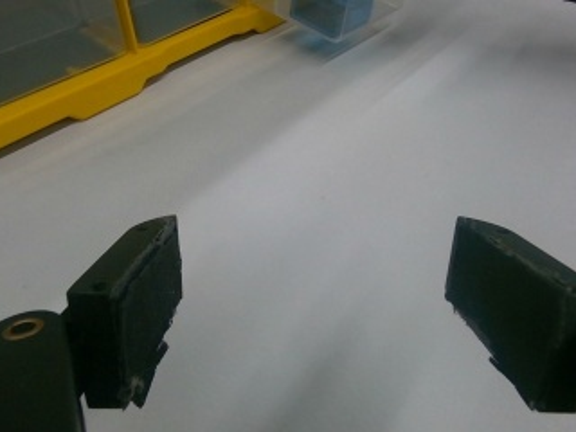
1. Which is more close to camera, the spot at (346,378) or the case at (35,81)?
spot at (346,378)
2. Is it the case that the spot at (229,155) is closer to the camera than the spot at (413,353)? Answer yes or no.
no
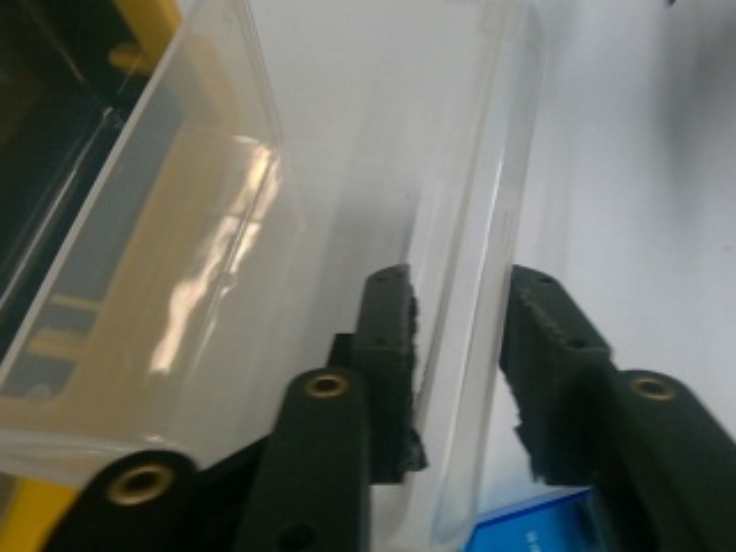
3. Which is more close to camera, the spot at (369,217) or the spot at (129,26)?
spot at (129,26)
4. Is it the case that the spot at (228,396) is closer to the camera than the spot at (624,47)? Answer yes or no.
yes
